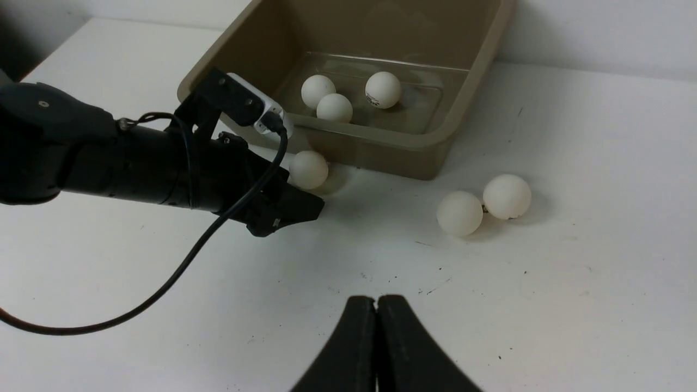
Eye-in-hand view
<question>What's the length of the vector from the spot at pixel <551, 104> to the spot at pixel <618, 48>?
(a) 51 millimeters (b) 141 millimeters (c) 85 millimeters (d) 234 millimeters</question>
<answer>c</answer>
<question>How much distance separates the camera from the spot at pixel <618, 48>?
(a) 1913 millimeters (b) 986 millimeters (c) 508 millimeters</question>
<answer>c</answer>
<question>Checking: how far is the spot at pixel <317, 201> from my camera right now?
(a) 461 millimeters (b) 936 millimeters (c) 657 millimeters</question>
<answer>a</answer>
<question>Distance from camera to the spot at pixel <260, 299>: does it exceed 970 millimeters?
(a) No (b) Yes</question>
<answer>a</answer>
<question>What's the distance from my viewpoint to the spot at pixel <551, 104>?
(a) 519 millimeters (b) 243 millimeters (c) 114 millimeters</question>
<answer>a</answer>
<question>Checking: how far is the spot at pixel <355, 44> from my camera right now?
(a) 1229 millimeters (b) 614 millimeters</question>
<answer>b</answer>
<question>Tell me the distance between the spot at pixel <317, 201> and the spot at pixel <218, 313>.
(a) 30 millimeters (b) 138 millimeters (c) 65 millimeters (d) 14 millimeters</question>
<answer>b</answer>
